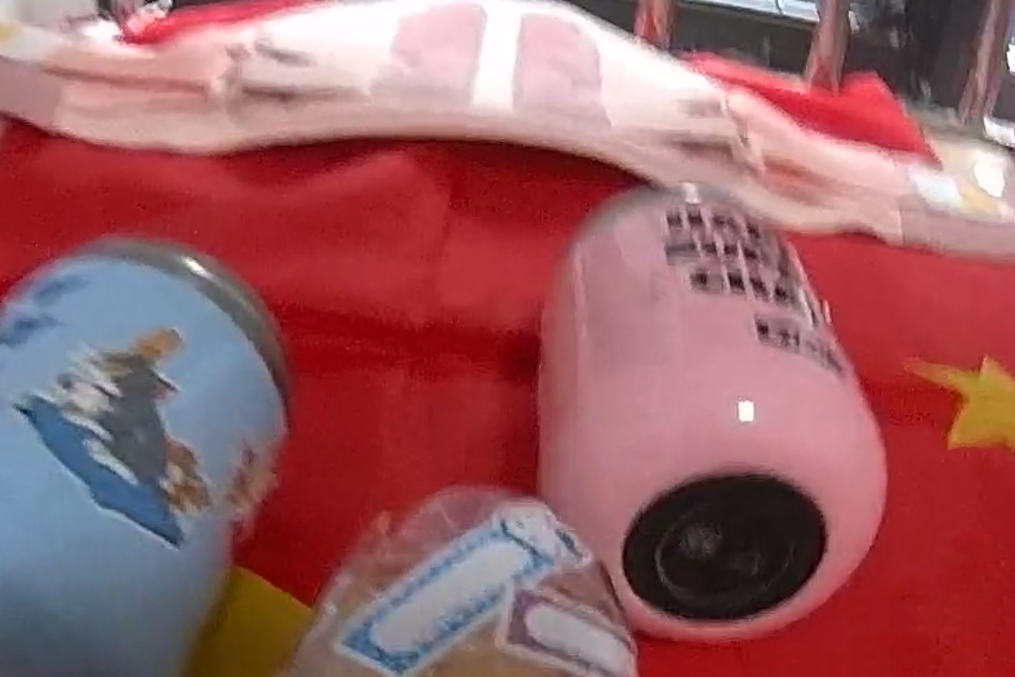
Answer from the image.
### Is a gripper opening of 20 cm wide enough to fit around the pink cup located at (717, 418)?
Yes.

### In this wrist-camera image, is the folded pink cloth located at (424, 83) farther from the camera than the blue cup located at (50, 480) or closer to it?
farther

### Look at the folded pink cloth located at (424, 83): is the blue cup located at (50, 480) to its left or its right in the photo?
left

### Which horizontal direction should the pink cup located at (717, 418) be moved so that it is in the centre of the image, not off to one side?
left

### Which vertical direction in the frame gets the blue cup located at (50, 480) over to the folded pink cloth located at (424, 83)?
up

